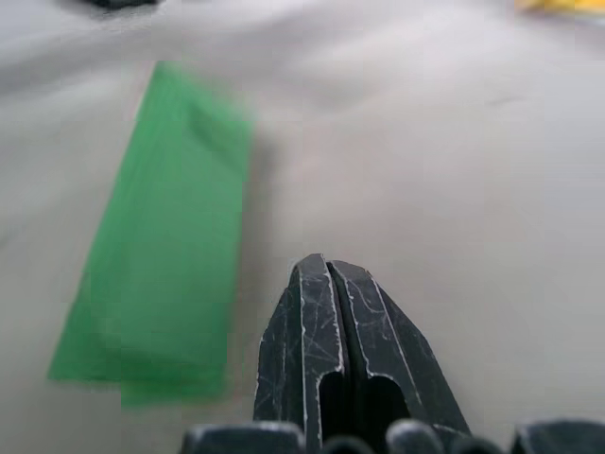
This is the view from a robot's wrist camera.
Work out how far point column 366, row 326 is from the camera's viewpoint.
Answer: 6.6 cm
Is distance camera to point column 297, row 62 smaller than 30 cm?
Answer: yes
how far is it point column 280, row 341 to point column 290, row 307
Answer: 0.8 cm
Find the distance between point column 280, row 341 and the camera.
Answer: 6.5 cm
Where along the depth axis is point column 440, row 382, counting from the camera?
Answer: 6.0 cm
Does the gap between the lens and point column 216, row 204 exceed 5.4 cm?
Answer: yes
